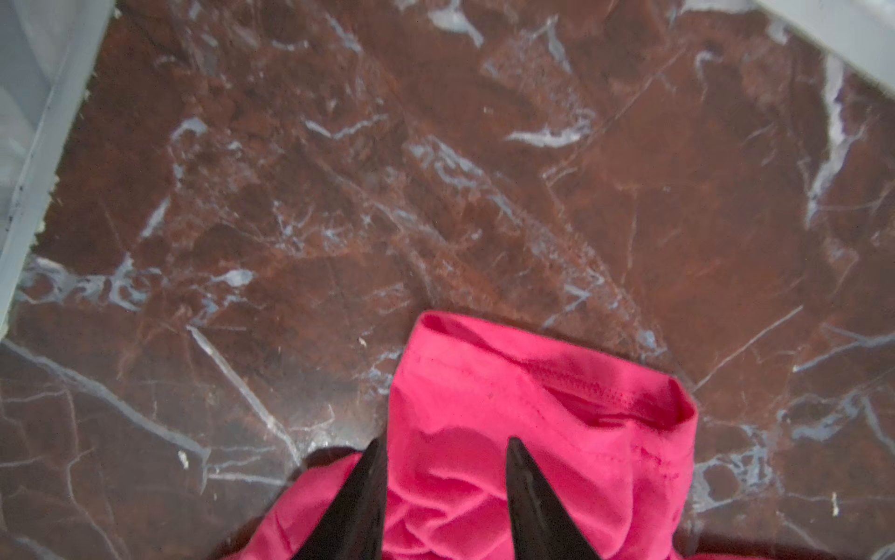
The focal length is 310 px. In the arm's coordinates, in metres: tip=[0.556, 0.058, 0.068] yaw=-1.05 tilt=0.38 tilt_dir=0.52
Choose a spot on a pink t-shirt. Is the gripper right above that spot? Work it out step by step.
Pink t-shirt: at (489, 381)
Where the gripper would land: (442, 385)
Error right in the image ≈ 0.021 m
Error up in the image ≈ 0.002 m
Image right, in the arm's axes = (cos(yaw), sin(yaw)) = (cos(-1.05), sin(-1.05)) = (0.498, -0.867)
Image up, in the arm's axes = (-sin(yaw), cos(yaw)) = (0.867, 0.498)
Move = error right × image right + error up × image up = 0.021 × (0.498, -0.867) + 0.002 × (0.867, 0.498) = (0.012, -0.017) m
New position = tip + move = (0.556, 0.058) + (0.012, -0.017) = (0.568, 0.041) m
Distance to move = √(0.012² + (-0.017)²) = 0.021 m
Lined up (within 0.02 m)? 0.021 ≥ 0.02, so no
